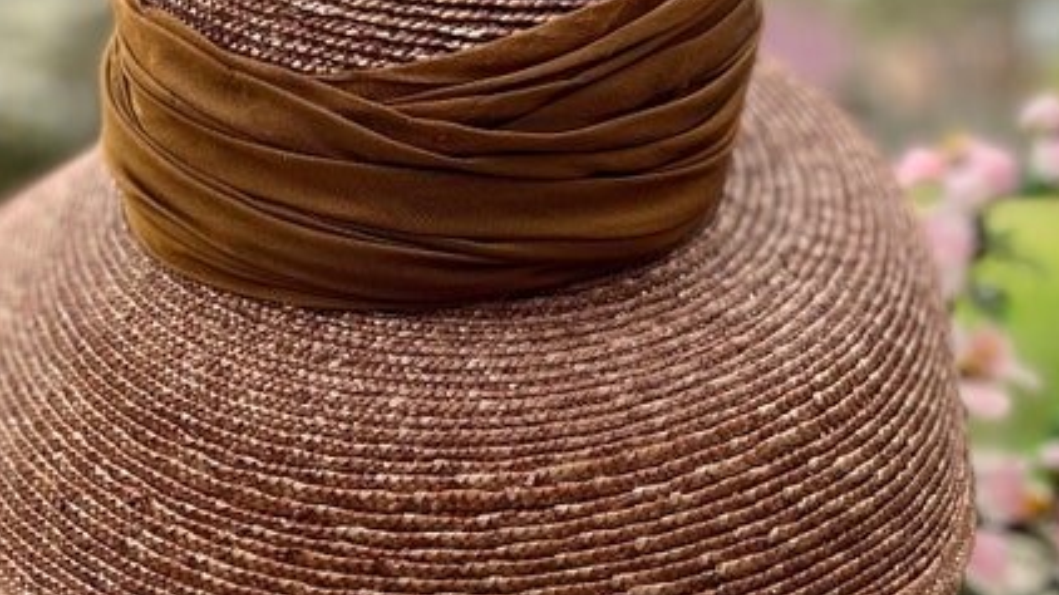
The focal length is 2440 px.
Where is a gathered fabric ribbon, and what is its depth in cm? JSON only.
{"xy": [442, 141], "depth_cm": 70.0}
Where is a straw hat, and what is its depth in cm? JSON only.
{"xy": [440, 423], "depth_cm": 69.2}
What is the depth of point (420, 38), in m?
0.708
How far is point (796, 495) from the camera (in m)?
0.699
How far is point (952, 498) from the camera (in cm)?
73.7
